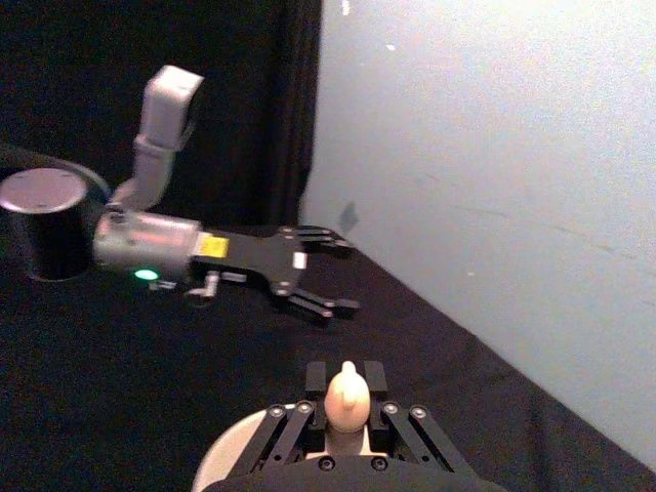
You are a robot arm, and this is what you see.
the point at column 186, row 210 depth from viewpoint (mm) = 970
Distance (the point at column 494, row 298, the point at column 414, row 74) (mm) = 371
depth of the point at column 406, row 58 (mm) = 654
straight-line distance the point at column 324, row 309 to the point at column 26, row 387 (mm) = 270
